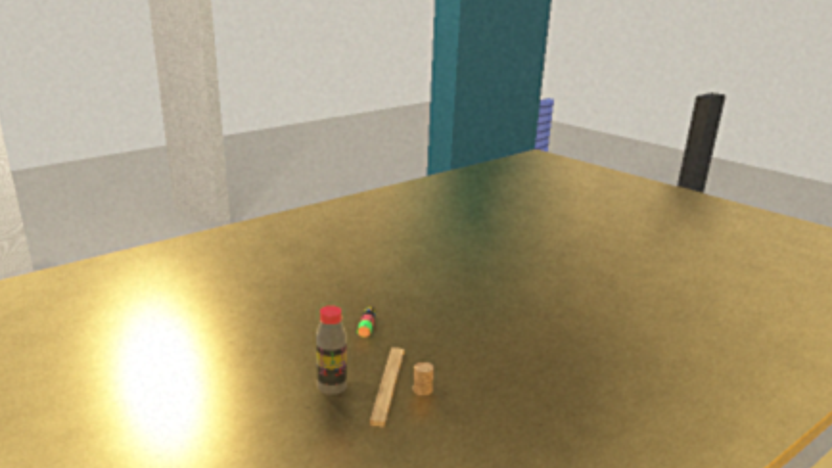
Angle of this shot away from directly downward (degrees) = 68
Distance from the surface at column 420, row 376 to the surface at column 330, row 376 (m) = 0.126
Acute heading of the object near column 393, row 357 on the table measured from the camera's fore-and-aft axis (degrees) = 6
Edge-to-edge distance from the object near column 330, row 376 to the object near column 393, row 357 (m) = 0.049
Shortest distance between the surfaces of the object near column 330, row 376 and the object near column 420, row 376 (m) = 0.096
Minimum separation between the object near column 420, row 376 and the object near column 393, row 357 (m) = 0.028
